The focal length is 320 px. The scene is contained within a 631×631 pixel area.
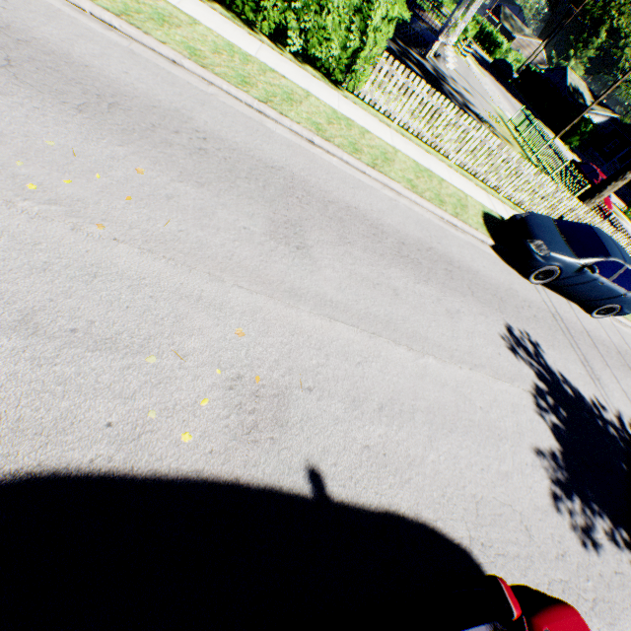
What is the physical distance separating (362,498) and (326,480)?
1.42ft

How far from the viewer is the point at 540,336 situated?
7.22 meters

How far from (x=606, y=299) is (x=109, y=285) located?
11956 mm

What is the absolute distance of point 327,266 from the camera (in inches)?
189

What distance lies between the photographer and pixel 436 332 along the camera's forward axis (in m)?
5.30

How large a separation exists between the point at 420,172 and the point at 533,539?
823cm

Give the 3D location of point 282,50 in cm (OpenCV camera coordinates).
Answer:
(-90, -719, 857)

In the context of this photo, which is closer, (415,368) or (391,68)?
(415,368)

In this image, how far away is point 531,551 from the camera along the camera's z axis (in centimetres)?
391

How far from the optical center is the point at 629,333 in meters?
10.9

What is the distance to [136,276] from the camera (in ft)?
10.6

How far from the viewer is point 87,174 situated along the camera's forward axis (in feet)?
11.7

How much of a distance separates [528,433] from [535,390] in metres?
1.14

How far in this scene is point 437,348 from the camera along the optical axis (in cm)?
509

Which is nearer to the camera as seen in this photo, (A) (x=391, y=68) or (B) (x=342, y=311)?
(B) (x=342, y=311)

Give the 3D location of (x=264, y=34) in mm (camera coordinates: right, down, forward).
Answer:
(-1379, -7646, 8570)

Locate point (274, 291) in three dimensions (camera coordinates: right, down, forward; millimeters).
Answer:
(-523, -309, 4031)

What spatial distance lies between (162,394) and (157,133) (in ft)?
12.5

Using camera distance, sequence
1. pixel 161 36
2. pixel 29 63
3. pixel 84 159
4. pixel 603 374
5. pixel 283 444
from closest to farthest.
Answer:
1. pixel 283 444
2. pixel 84 159
3. pixel 29 63
4. pixel 161 36
5. pixel 603 374

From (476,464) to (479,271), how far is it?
15.6 feet

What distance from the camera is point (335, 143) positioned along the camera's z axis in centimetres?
695

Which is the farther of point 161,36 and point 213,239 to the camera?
point 161,36

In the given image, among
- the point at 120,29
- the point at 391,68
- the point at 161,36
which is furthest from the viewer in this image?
the point at 391,68
